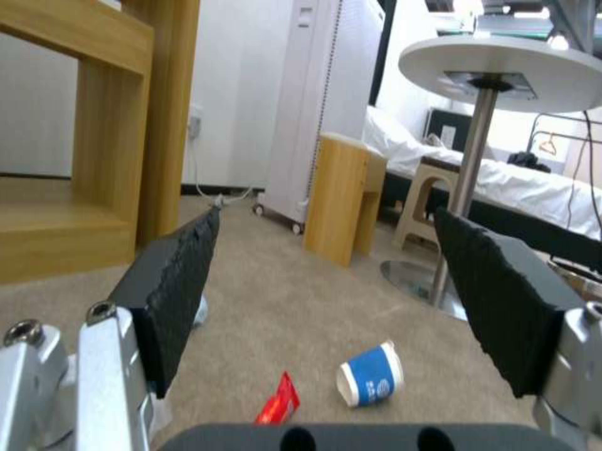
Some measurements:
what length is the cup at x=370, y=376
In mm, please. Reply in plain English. 132 mm, roughly.
